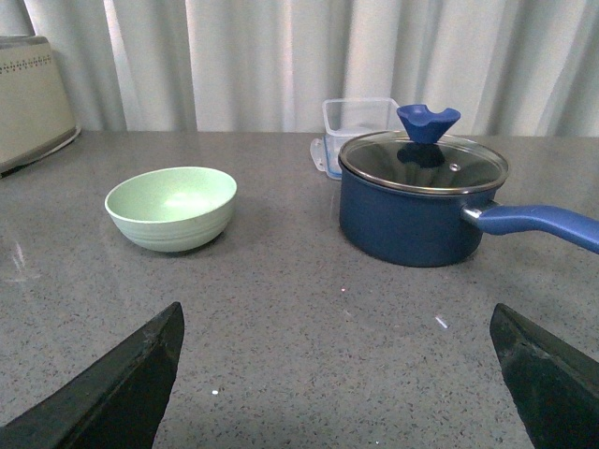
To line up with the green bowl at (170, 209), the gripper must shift left.
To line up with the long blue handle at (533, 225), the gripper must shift right.
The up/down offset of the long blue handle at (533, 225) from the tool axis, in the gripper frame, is 7 cm down.
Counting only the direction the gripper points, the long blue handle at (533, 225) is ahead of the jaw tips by 17 cm.
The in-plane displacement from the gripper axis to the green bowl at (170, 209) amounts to 16 cm left and 13 cm down.
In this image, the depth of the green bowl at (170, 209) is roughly 45 cm.
